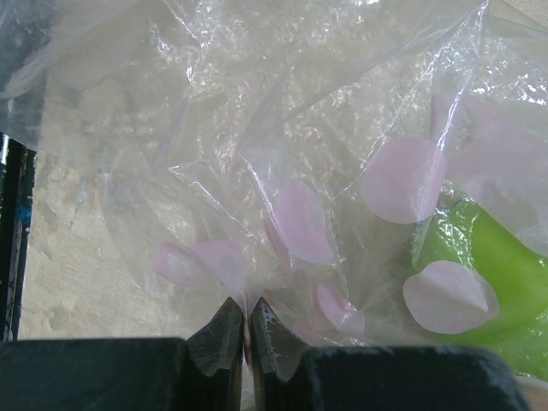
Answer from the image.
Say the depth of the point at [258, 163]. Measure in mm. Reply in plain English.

The distance between the lens and the point at [258, 163] is 174 mm.

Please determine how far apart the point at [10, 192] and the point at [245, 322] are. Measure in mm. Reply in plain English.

The straight-line distance between the point at [10, 192] and the point at [245, 322] is 161 mm.

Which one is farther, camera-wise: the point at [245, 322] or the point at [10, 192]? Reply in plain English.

Between the point at [245, 322] and the point at [10, 192], the more distant from the lens is the point at [10, 192].

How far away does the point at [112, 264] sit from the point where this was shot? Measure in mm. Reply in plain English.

The camera is separated from the point at [112, 264] by 189 mm.

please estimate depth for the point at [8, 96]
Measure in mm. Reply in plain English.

The range from the camera to the point at [8, 96] is 186 mm.

